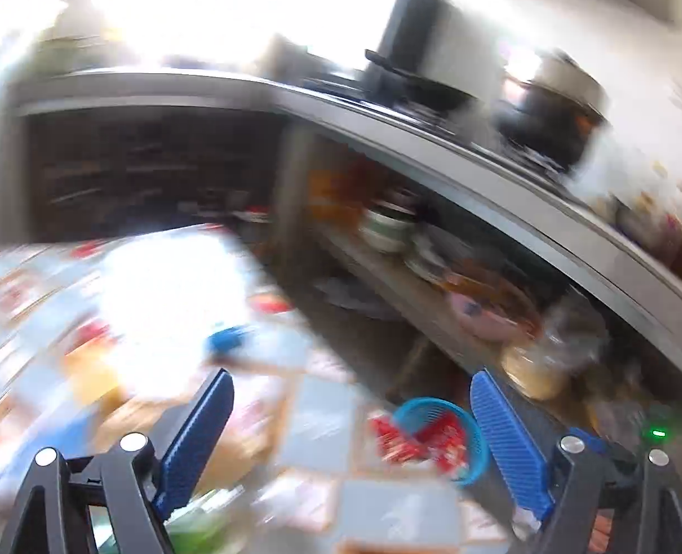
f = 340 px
- 3D dist the dark pot @ column 548, row 117 to the grey counter @ column 459, row 172 (millimetres): 268
- the grey counter @ column 459, row 172 camera distance (millimetres): 640
- distance camera to the dark pot @ column 548, row 117 (millimetres): 599
- the spot at pixel column 437, row 108/the patterned tablecloth @ column 321, row 428 farther from lens: spot at pixel column 437, row 108
